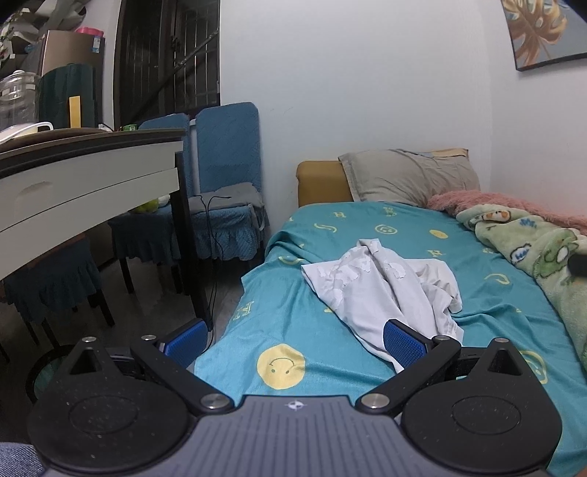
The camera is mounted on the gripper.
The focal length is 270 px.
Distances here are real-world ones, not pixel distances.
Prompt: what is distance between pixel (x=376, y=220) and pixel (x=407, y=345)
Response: 92 centimetres

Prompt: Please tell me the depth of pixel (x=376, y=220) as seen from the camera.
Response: 97 centimetres

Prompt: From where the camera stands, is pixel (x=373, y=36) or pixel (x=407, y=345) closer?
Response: pixel (x=407, y=345)

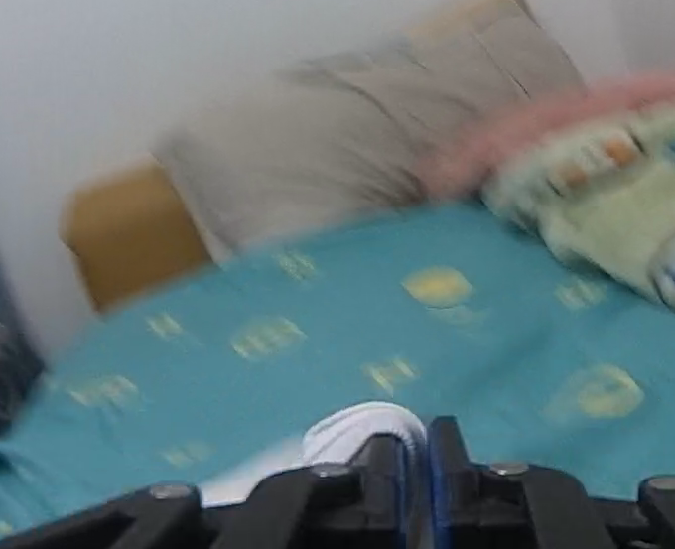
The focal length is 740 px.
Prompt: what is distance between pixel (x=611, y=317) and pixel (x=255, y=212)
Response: 65 centimetres

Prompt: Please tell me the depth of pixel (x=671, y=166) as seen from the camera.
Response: 68 centimetres

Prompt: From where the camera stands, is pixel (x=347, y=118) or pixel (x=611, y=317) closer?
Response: pixel (x=611, y=317)

